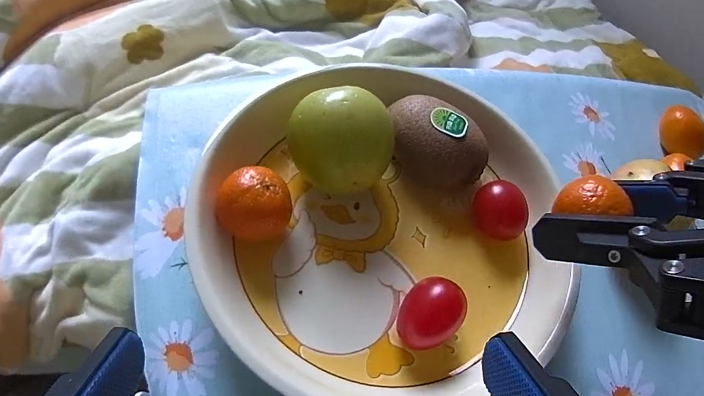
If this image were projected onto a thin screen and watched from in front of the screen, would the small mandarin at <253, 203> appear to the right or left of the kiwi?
Left

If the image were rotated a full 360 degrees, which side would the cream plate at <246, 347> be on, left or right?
Left

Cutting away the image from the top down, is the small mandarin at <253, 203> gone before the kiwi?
No

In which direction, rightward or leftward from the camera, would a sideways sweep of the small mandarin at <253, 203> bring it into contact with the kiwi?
Rightward

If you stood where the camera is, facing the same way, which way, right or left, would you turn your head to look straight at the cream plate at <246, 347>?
Left

